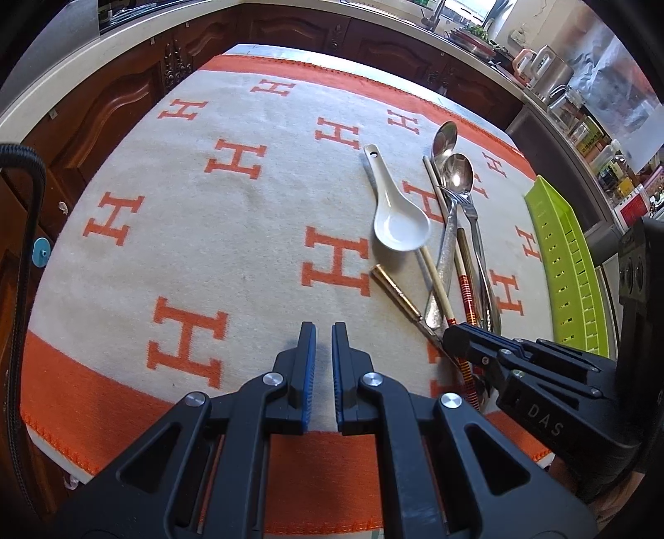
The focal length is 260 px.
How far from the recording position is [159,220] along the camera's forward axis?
0.499ft

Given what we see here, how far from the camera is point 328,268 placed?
6.61 inches

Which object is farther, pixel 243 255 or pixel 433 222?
pixel 433 222

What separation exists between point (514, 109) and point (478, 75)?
237mm

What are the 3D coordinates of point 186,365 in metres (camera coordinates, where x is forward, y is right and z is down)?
(0.117, -0.077, 0.059)

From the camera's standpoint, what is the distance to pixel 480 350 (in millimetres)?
121

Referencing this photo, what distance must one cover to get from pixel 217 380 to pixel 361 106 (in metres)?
0.33

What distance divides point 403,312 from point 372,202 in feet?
0.31

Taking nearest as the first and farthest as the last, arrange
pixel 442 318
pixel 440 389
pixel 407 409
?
pixel 407 409 → pixel 440 389 → pixel 442 318

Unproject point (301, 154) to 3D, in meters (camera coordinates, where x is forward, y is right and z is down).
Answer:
(0.214, -0.021, -0.094)

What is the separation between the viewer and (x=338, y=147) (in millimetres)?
231

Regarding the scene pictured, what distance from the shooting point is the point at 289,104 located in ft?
0.83

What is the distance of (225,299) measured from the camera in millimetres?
141

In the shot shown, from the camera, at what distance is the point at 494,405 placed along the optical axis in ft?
0.48

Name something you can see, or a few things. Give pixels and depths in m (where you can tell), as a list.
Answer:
- blanket-covered table (174, 231): 0.152 m
- green tray (569, 265)

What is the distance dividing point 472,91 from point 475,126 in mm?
575

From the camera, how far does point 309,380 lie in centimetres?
8.3

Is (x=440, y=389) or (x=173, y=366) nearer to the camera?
(x=173, y=366)
